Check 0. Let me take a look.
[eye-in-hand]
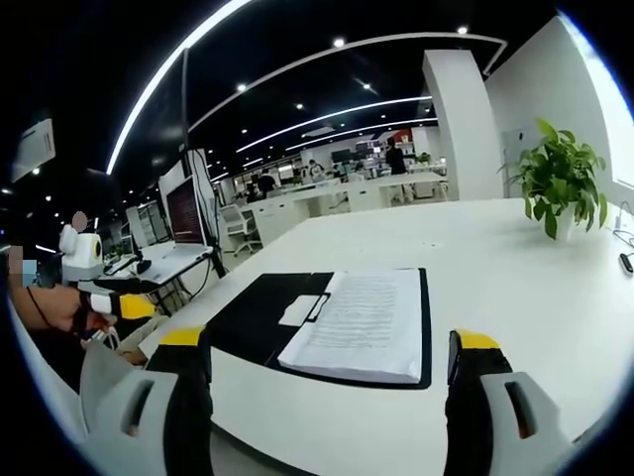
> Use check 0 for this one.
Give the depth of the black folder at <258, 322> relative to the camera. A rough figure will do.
about 415 mm
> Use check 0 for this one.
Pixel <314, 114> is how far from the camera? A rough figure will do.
about 4474 mm
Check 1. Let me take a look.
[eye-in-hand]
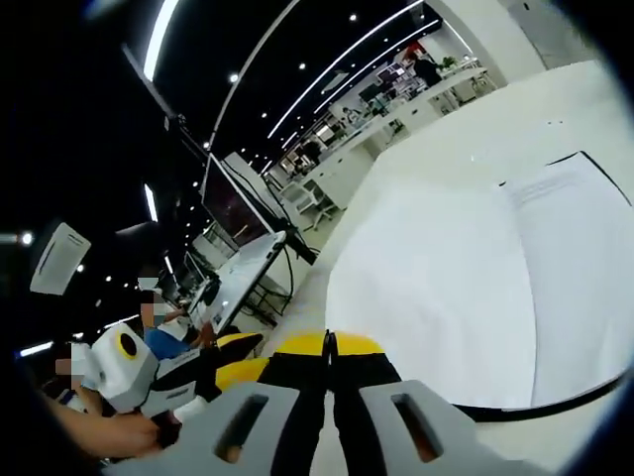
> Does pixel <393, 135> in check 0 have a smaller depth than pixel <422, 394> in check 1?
no
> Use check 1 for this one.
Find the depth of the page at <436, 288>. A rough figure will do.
about 223 mm
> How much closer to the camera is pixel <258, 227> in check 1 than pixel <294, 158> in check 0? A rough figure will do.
5227 mm
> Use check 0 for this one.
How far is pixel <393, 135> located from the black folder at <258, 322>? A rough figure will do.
about 6496 mm
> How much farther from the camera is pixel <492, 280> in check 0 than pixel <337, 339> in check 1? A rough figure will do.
239 mm
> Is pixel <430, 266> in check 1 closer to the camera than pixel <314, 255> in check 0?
yes
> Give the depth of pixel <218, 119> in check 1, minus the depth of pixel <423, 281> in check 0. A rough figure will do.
2353 mm
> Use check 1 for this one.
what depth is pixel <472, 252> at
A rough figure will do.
about 212 mm
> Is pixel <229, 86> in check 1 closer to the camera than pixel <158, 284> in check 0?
no
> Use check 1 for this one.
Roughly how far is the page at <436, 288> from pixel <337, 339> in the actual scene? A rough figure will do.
about 178 mm
